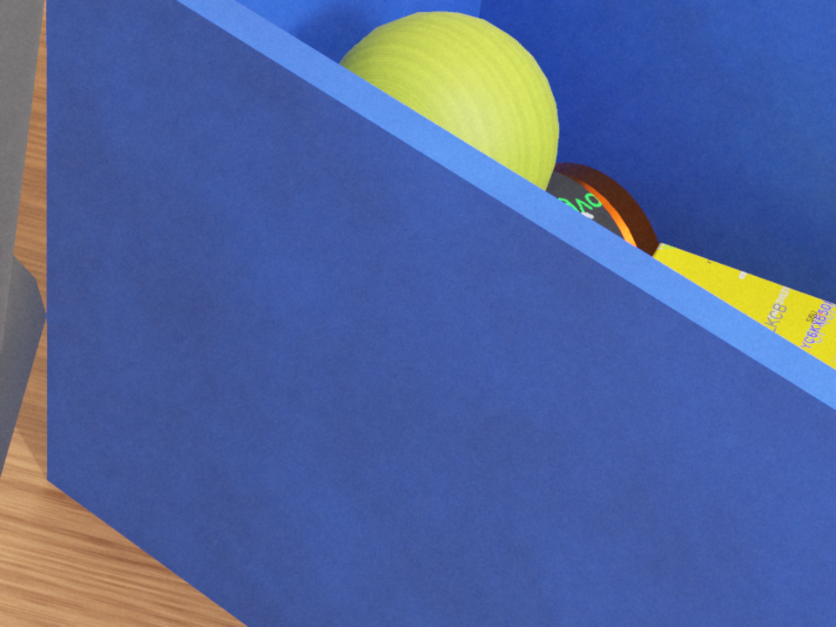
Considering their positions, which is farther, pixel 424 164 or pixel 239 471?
pixel 239 471

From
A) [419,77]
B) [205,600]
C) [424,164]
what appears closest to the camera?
[424,164]

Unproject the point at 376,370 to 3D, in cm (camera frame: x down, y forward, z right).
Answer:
(1.5, 80.2, -1.1)

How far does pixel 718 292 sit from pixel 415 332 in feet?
0.553

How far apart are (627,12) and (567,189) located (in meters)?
0.059

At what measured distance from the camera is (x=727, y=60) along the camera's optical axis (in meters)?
0.930

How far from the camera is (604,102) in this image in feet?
3.202

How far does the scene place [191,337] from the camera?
853 millimetres

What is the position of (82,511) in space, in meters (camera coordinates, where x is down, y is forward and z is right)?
(0.062, 0.941, -0.105)

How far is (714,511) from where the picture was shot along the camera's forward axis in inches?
29.07

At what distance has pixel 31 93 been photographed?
2.088 feet

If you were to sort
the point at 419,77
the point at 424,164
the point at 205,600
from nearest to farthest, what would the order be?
1. the point at 424,164
2. the point at 419,77
3. the point at 205,600

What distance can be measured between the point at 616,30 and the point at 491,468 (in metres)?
0.215

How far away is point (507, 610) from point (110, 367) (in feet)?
0.491

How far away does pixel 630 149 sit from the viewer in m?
0.979

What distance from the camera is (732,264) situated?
3.200ft

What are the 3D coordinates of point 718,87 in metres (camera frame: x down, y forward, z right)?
(-0.070, 0.938, 0.094)

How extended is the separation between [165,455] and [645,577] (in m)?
0.183

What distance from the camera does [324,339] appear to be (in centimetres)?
81.0

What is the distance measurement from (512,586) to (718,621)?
72mm

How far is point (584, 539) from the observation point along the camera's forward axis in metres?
0.779

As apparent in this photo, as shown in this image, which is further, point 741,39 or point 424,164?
point 741,39
